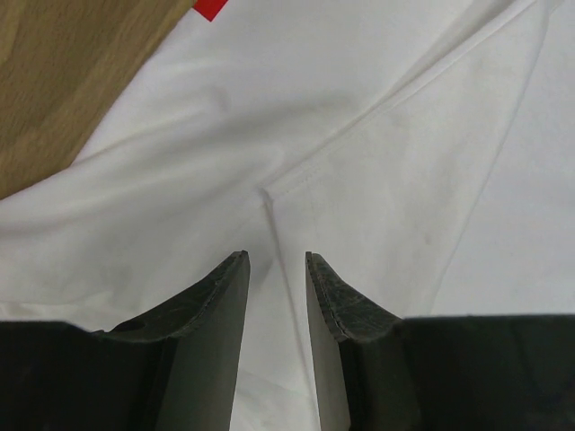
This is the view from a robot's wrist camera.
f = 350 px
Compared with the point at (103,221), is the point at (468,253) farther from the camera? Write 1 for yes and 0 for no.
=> 1
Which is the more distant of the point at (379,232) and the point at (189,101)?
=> The point at (379,232).
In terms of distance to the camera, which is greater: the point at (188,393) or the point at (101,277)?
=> The point at (101,277).
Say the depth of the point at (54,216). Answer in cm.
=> 15.9 centimeters.
